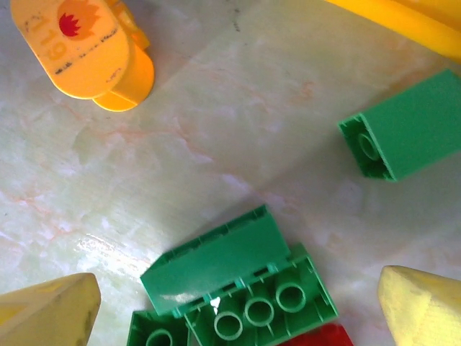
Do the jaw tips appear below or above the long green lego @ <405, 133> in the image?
Below
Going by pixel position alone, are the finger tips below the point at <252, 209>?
Yes
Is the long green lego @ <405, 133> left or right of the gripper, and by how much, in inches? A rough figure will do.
3 in to the right
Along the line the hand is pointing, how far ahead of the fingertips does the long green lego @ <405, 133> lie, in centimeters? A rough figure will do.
About 4 cm
